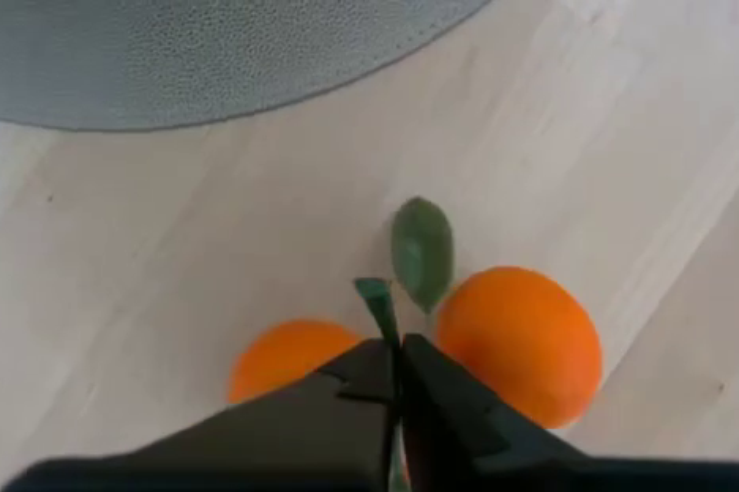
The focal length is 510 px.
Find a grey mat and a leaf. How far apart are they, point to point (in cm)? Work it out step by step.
Grey mat: pixel (141, 63), depth ~ 15.6 cm
Leaf: pixel (425, 251), depth ~ 14.4 cm
Difference in the image plane ~ 10.3 cm
Depth difference = 15.6 - 14.4 = 1.2 cm
Straight-line distance = sqrt(difference in the image plane**2 + depth difference**2) = sqrt(10.3**2 + 1.2**2) = 10.4 cm
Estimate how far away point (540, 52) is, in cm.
15.6
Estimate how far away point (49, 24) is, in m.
0.16
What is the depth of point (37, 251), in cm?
15.7
